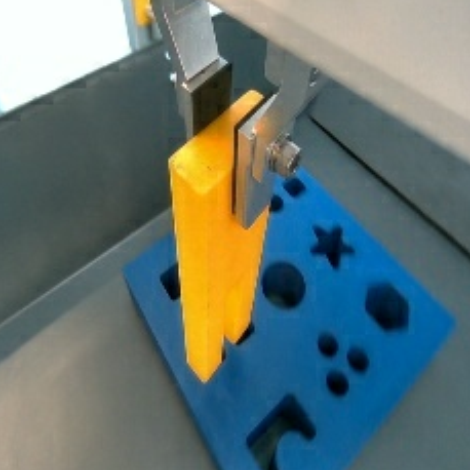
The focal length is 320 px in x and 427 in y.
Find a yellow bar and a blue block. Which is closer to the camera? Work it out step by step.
Yellow bar: at (218, 259), depth ≈ 16.2 cm
Blue block: at (341, 331), depth ≈ 28.9 cm
Comparison: 16.2 < 28.9
Answer: yellow bar
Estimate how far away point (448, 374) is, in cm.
31.8
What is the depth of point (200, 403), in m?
0.26
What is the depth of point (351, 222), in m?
0.35
